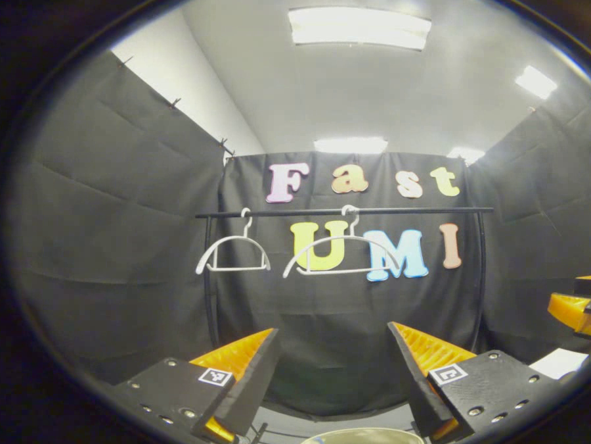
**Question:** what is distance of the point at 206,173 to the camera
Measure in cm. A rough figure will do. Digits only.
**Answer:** 133

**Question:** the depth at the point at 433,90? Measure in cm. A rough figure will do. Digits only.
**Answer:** 151

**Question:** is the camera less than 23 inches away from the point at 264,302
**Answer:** no

